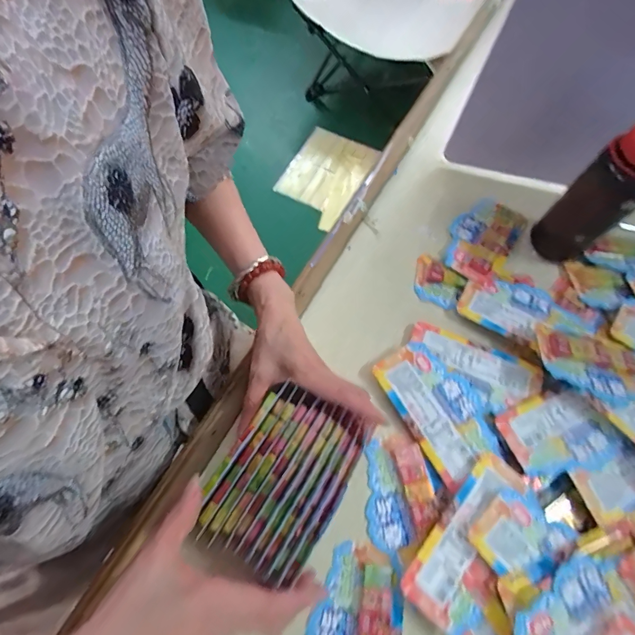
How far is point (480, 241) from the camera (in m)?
0.486
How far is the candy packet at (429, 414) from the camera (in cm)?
39.5
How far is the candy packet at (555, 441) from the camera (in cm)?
38.7
